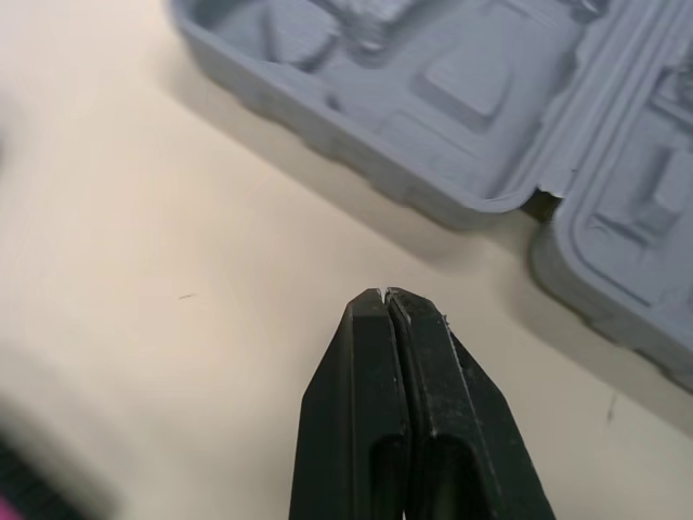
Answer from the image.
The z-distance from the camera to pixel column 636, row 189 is 5.2 inches.
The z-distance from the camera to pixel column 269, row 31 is 5.3 inches.
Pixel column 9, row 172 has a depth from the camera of 4.9 inches.
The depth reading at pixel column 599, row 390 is 4.7 inches.
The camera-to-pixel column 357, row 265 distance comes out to 4.9 inches.
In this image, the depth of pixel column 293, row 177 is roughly 5.2 inches.
